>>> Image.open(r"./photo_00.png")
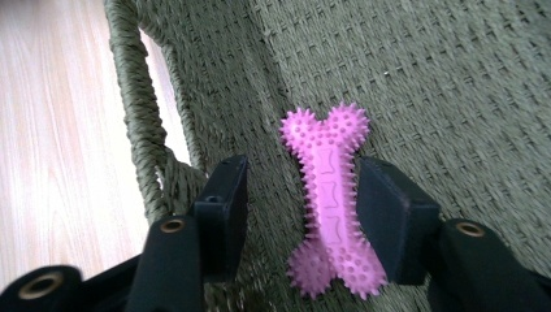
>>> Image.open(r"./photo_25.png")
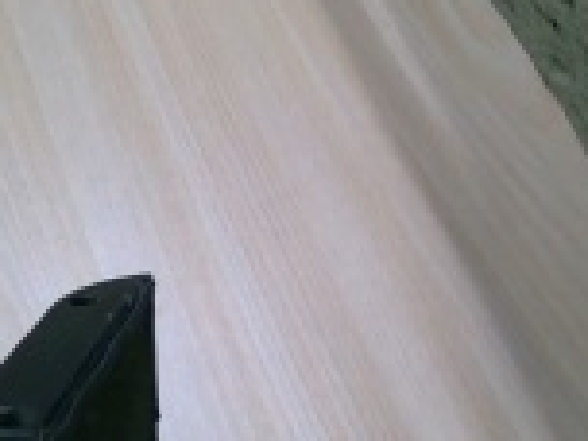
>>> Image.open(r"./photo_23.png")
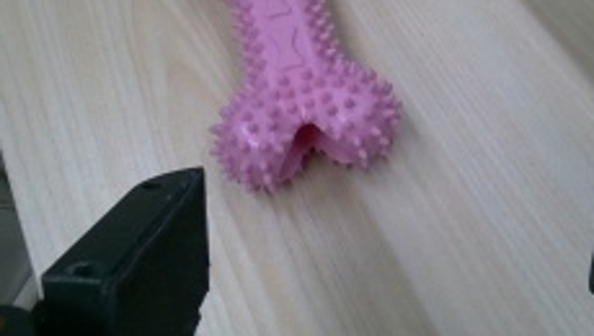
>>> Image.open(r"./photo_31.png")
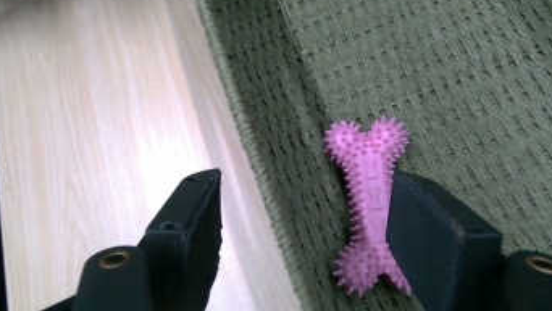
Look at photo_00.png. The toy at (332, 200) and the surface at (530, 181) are 12.4 centimetres apart.
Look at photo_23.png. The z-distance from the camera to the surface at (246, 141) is 16.5 centimetres.
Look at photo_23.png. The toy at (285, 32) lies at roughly 17.9 centimetres from the camera.
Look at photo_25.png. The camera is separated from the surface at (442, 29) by 23.9 centimetres.
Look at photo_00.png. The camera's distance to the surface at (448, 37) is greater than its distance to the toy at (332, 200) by 3.4 centimetres.
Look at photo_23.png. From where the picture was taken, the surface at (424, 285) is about 16.9 centimetres away.
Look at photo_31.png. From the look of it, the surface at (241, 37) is 32.1 centimetres from the camera.
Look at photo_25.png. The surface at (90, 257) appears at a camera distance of 24.0 centimetres.
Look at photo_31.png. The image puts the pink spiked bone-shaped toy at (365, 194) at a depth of 22.8 centimetres.
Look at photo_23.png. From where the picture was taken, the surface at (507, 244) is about 16.9 centimetres away.
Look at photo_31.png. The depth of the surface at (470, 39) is 28.5 centimetres.
